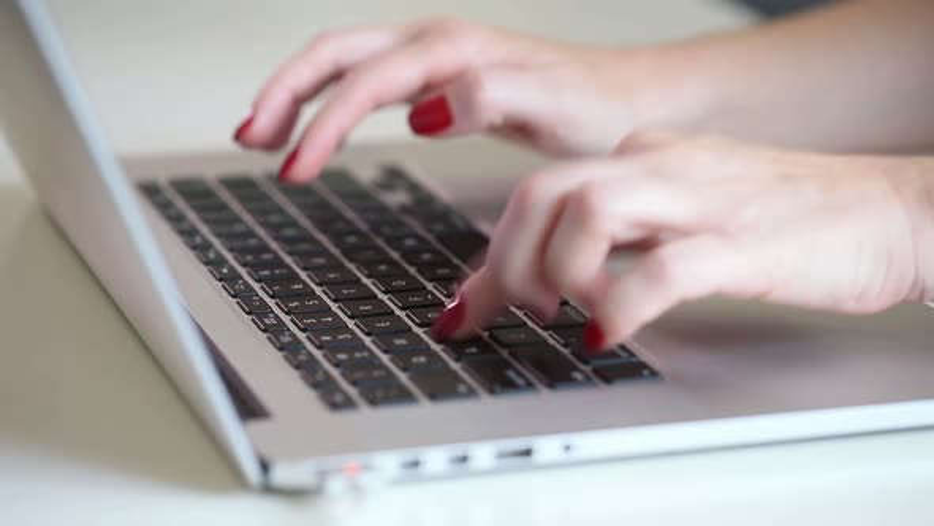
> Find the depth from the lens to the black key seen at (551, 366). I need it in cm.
64.3 centimeters
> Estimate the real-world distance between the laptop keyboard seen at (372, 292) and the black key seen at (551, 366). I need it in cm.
8.8 centimeters
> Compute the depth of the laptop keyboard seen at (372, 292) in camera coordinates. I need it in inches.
27.6 inches
